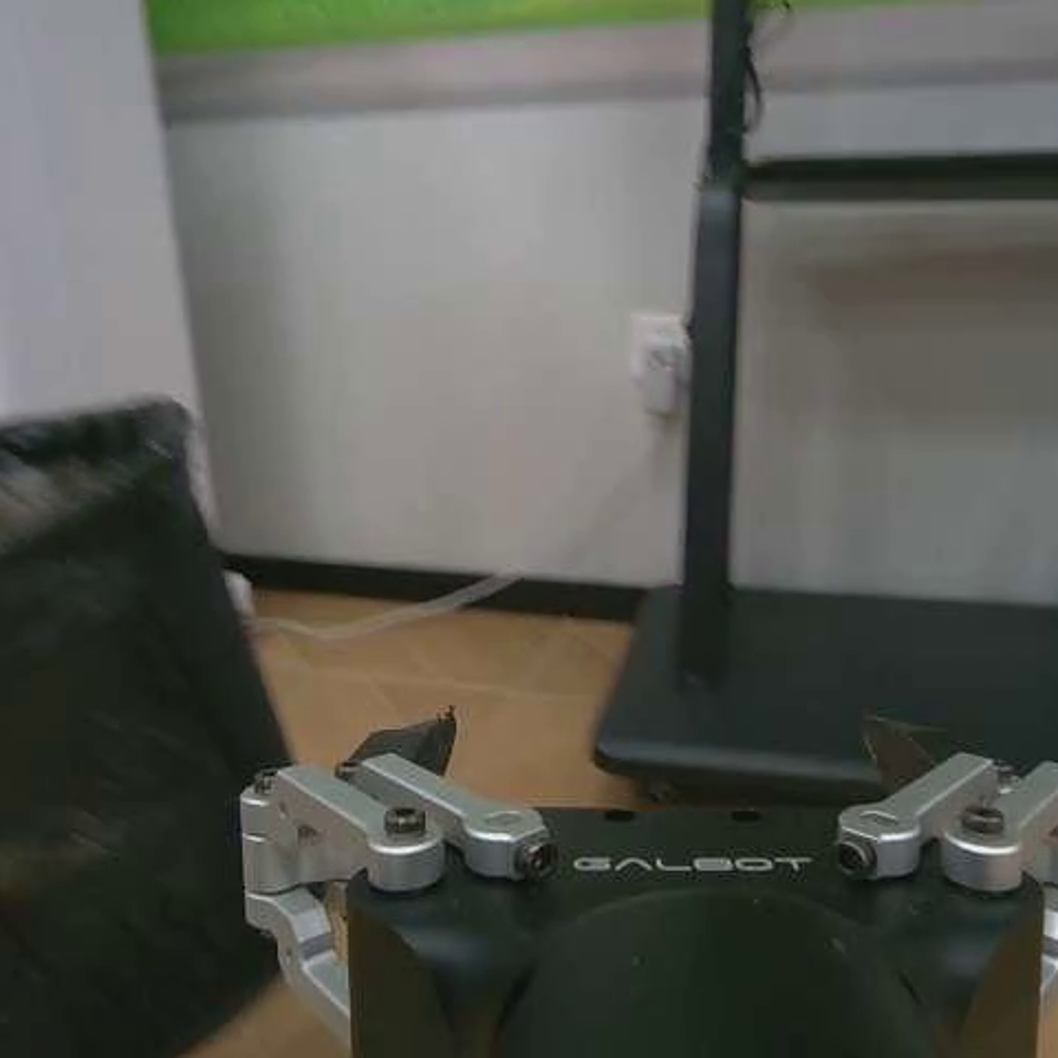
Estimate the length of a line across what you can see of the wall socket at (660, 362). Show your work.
Real size ~ 12.9 cm
Edges: (660, 314), (660, 413)
Apparent size = 413 - 314 = 99 px
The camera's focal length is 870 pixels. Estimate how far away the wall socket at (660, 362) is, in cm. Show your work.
Distance from the camera = focal length * real size / apparent size = 870 * 12.9 / 99 = 113.4 cm
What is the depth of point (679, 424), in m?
1.142
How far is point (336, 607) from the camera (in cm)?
130.5
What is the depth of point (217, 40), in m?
1.149
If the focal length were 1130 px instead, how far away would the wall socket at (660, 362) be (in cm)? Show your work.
Distance from the camera = focal length * real size / apparent size = 1130 * 12.9 / 99 = 147.2 cm
